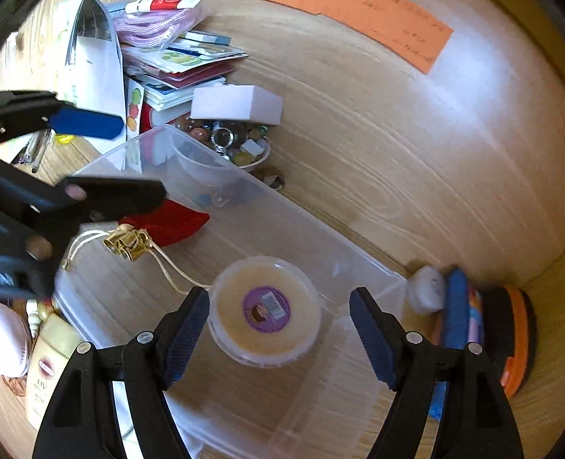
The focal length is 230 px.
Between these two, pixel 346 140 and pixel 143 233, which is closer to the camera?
pixel 143 233

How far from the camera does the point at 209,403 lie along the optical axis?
0.129 m

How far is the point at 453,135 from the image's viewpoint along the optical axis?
170mm

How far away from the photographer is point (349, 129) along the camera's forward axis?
0.726ft

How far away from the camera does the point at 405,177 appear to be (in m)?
0.224

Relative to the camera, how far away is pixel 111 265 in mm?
159

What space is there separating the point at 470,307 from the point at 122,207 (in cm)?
32.8

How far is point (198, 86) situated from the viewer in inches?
7.53

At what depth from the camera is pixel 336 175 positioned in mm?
261

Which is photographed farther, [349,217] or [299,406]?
[349,217]

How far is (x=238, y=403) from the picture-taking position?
13.6 centimetres

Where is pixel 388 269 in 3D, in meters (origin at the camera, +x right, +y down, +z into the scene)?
(0.083, 0.031, 0.165)

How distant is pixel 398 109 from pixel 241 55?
6.94 inches

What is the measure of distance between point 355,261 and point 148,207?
0.146 meters

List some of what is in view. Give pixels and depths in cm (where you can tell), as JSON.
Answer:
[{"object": "bin", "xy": [319, 239], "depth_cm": 17.5}, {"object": "pouch", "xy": [169, 223], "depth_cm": 18.1}, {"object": "round lidded tub", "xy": [266, 313], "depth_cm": 12.4}, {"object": "sunscreen bottle", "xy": [50, 369]}]

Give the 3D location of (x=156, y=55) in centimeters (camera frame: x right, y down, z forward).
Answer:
(-11.3, -16.0, 14.2)

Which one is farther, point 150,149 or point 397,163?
point 397,163

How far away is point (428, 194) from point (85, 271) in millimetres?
353
